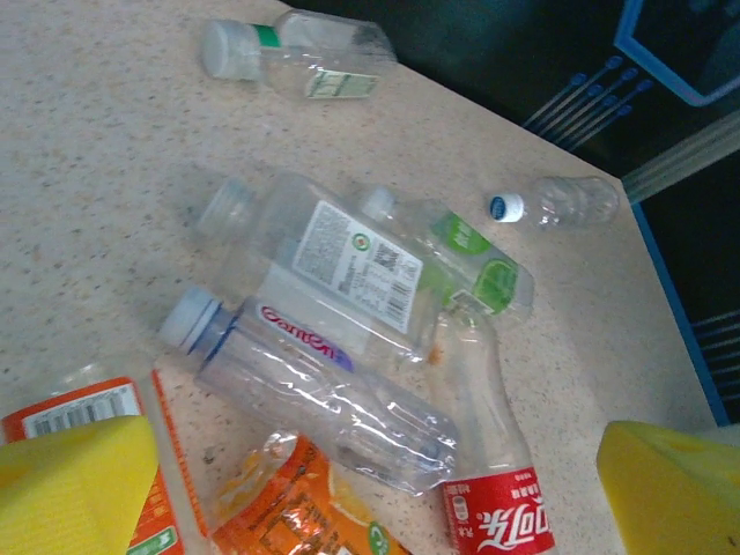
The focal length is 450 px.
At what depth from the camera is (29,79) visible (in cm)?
27.2

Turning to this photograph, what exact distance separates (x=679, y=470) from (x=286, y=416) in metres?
0.20

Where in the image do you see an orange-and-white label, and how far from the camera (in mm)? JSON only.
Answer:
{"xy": [87, 411], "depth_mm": 168}

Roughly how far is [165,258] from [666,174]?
0.78m

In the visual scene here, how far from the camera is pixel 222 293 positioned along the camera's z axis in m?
0.28

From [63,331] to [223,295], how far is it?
3.35 inches

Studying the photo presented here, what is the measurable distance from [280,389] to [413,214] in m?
0.17

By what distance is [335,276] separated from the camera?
27.3 cm

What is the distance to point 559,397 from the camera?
42.5cm

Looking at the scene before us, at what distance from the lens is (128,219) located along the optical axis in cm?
27.0

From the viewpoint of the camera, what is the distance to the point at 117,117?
0.29 meters

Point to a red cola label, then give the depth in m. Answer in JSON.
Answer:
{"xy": [486, 497], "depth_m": 0.268}

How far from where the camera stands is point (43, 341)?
0.22 m

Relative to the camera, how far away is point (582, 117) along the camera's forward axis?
640 mm

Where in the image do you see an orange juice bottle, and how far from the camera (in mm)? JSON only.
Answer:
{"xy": [295, 515], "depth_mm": 193}

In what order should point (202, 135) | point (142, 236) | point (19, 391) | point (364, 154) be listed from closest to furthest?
point (19, 391) → point (142, 236) → point (202, 135) → point (364, 154)

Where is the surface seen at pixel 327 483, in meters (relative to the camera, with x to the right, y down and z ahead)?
(-0.020, 0.097, 0.210)

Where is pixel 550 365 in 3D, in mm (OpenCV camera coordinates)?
(177, 87, 438)

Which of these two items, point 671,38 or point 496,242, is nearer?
point 496,242

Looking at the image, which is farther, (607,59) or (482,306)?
(607,59)

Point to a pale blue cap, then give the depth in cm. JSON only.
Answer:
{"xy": [190, 319], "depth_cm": 22.5}
